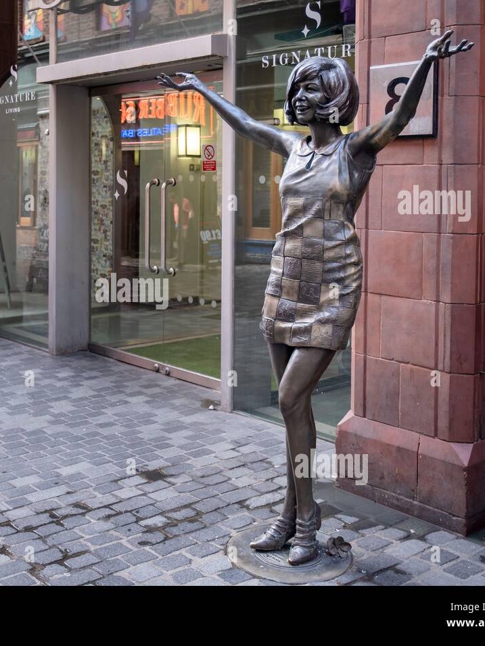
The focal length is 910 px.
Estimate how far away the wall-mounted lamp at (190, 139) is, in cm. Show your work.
Edges: (189, 124), (189, 157)
True size ≈ 30.3 cm
Size in pixels = 157 - 124 = 33 px
Depth = focal length · true size / size in pixels = 910 · 30.3 / 33 = 835.5 cm
